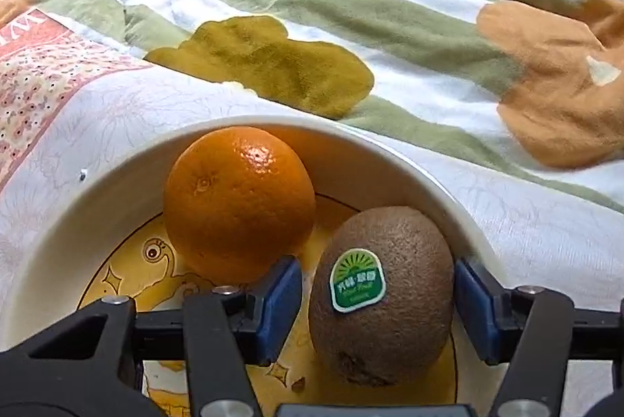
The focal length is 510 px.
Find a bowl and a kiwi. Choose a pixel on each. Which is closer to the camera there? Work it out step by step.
Bowl: at (47, 274), depth ≈ 17.9 cm
Kiwi: at (384, 292), depth ≈ 12.6 cm
Depths: 12.6 < 17.9
Closer: kiwi
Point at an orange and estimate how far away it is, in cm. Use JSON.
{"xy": [239, 203], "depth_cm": 16.7}
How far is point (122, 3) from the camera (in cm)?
67.3
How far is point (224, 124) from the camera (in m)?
0.206
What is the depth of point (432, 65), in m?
0.504
